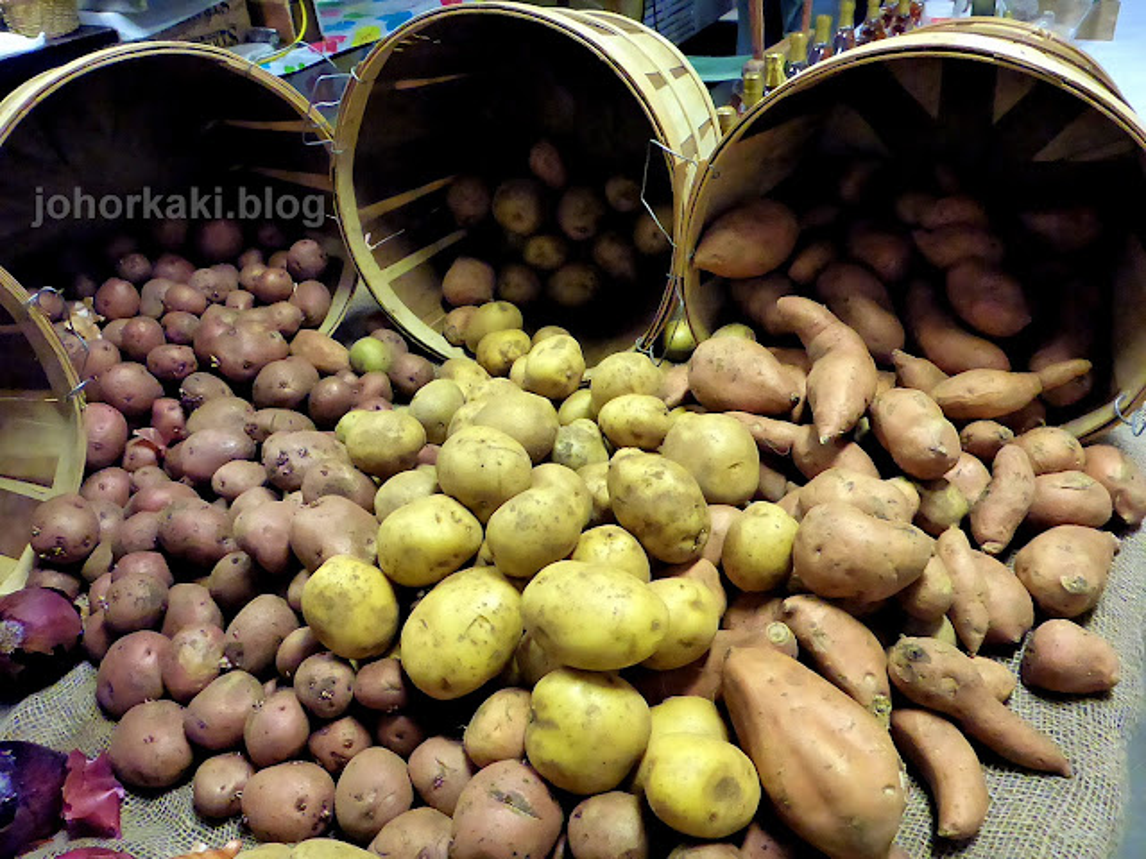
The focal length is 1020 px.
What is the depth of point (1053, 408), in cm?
89.5
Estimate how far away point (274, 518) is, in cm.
80.3
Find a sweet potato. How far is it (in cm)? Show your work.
Location: (969, 702)
Endpoints: (892, 646), (1068, 775)
Apparent size = sqrt((1068 - 892)^2 + (775 - 646)^2) = 218 px
True size ≈ 14.4 cm
Distance from the camera = focal length * true size / apparent size = 1020 * 14.4 / 218 = 67.4 cm
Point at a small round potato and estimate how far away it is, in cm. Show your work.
Location: (613, 550)
Endpoints: (581, 539), (647, 562)
Apparent size = sqrt((647 - 581)^2 + (562 - 539)^2) = 70 px
True size ≈ 4.9 cm
Distance from the camera = focal length * true size / apparent size = 1020 * 4.9 / 70 = 71.4 cm
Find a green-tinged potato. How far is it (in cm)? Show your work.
Location: (593, 616)
Endpoints: (521, 598), (667, 632)
Apparent size = sqrt((667 - 521)^2 + (632 - 598)^2) = 150 px
True size ≈ 9.1 cm
Distance from the camera = focal length * true size / apparent size = 1020 * 9.1 / 150 = 61.9 cm
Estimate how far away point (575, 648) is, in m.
0.619
